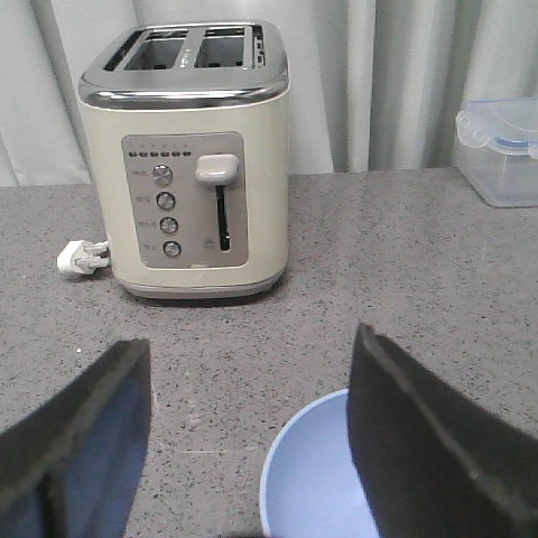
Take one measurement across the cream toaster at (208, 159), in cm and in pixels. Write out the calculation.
Actual size: about 14.0 cm
Opposite edges: (91, 163), (286, 157)
Size in the image = sqrt((286 - 91)^2 + (163 - 157)^2) = 195 px
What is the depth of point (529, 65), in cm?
63.3
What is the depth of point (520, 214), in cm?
56.1
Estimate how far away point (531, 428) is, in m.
0.344
